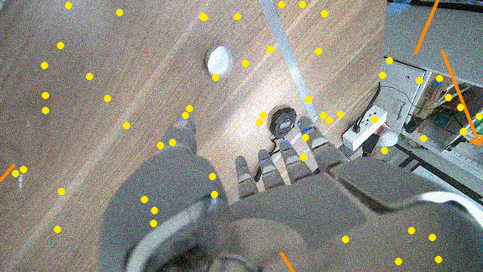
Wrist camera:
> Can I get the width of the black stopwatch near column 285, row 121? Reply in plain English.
The physical width of the black stopwatch near column 285, row 121 comes out to 0.063 meters.
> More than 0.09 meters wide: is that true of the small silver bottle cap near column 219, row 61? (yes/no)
No.
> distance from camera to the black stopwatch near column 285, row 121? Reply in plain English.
The depth of the black stopwatch near column 285, row 121 is 0.362 meters.
